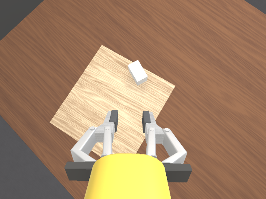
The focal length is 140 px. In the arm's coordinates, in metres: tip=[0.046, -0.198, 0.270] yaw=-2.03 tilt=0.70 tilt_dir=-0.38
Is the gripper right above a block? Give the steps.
Block: at (137, 72)
Where the gripper would land, going straight down: (135, 118)
Error right in the image ≈ 0.004 m
Error up in the image ≈ 0.134 m
Image right, in the arm's axes = (cos(yaw), sin(yaw)) = (cos(-2.03), sin(-2.03)) = (-0.443, -0.896)
Image up, in the arm's axes = (-sin(yaw), cos(yaw)) = (0.896, -0.443)
Move = error right × image right + error up × image up = 0.004 × (-0.443, -0.896) + 0.134 × (0.896, -0.443) = (0.118, -0.063) m
Target = tip + move = (0.046, -0.198) + (0.118, -0.063) = (0.164, -0.261) m
Distance to move = √(0.118² + (-0.063)²) = 0.134 m
Lined up (within 0.02 m)? 0.134 ≥ 0.02, so no
